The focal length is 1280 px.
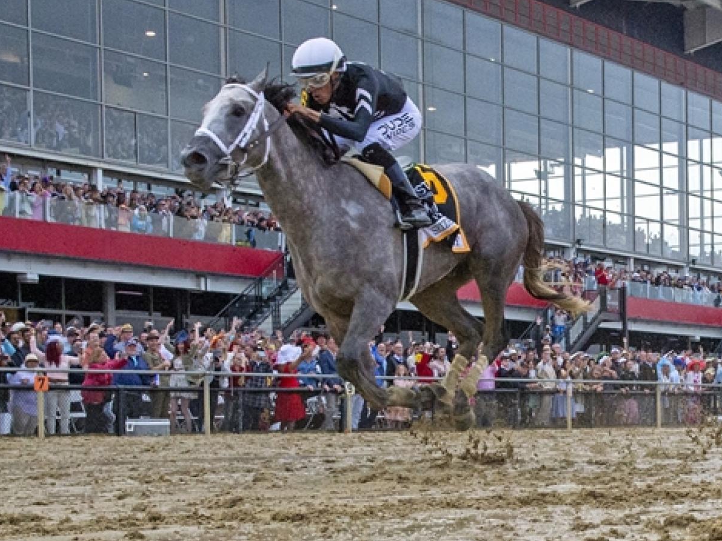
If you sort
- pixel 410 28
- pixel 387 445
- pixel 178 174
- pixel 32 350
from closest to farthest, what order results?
pixel 387 445 → pixel 32 350 → pixel 178 174 → pixel 410 28

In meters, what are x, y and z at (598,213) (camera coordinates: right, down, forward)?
(8.24, -1.97, 44.45)

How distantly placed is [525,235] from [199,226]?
16203mm

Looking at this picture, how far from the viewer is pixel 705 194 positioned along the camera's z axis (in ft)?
166

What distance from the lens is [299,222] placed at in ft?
28.2

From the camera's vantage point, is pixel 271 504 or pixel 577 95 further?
pixel 577 95

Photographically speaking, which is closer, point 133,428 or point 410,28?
point 133,428

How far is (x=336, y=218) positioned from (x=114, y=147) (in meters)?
21.0

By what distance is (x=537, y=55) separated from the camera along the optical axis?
42291 mm

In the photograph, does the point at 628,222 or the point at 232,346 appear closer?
the point at 232,346

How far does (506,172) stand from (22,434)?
1117 inches

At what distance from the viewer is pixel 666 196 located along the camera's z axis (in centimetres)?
4831

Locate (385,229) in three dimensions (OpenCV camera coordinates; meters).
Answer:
(0.17, -0.28, 8.85)

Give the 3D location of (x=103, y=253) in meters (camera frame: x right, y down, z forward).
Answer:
(-4.96, -0.33, 24.70)

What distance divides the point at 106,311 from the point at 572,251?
1979cm

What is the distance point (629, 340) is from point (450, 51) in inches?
456

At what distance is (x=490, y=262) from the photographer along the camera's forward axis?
10.4m

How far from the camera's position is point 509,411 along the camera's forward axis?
737 inches

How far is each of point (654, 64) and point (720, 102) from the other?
527cm

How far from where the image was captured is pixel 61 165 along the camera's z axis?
1083 inches

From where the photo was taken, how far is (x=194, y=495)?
22.0 ft

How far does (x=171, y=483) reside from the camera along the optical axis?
7.52 metres

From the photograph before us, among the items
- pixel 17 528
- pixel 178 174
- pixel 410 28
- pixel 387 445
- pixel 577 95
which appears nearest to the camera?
pixel 17 528
